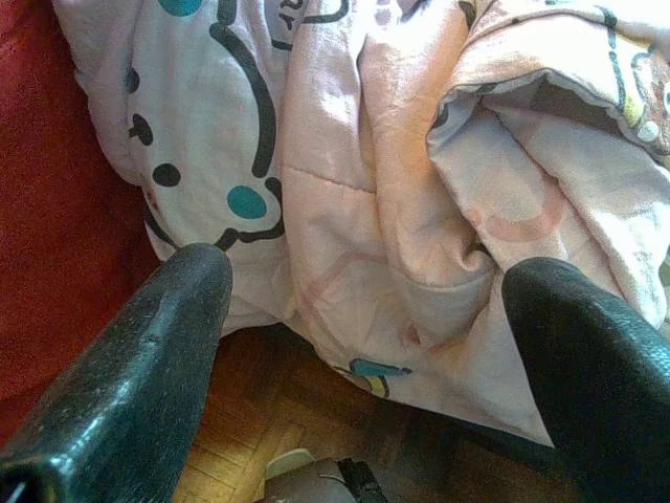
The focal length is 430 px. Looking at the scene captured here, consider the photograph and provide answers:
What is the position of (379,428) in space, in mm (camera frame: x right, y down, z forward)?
(58, 240, 566)

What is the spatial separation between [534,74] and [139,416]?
0.174 m

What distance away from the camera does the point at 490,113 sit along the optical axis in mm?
190

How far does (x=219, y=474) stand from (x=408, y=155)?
50.1cm

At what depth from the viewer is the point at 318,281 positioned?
28.4cm

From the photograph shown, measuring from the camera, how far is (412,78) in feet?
0.736

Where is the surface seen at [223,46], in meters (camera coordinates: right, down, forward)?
(-0.066, -0.119, 0.245)

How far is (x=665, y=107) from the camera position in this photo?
0.178 meters

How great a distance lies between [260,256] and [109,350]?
25.2 centimetres

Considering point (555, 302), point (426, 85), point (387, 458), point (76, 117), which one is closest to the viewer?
point (555, 302)

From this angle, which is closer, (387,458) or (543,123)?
(543,123)

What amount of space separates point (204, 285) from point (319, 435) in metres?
0.533

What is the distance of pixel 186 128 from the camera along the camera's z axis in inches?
10.64

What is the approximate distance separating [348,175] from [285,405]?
1.408ft

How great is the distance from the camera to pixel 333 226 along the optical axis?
256mm

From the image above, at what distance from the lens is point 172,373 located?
2.67 inches

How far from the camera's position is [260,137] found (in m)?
0.260

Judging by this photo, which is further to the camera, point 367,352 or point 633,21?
point 367,352

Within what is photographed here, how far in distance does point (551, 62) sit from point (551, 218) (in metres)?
0.068

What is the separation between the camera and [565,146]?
0.601ft

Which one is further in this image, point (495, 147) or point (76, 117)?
point (76, 117)

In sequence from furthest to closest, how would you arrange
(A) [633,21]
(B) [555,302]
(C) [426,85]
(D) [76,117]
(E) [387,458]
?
1. (E) [387,458]
2. (D) [76,117]
3. (C) [426,85]
4. (A) [633,21]
5. (B) [555,302]

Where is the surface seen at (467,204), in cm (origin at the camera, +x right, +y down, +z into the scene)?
(6.2, -2.1, 20.0)
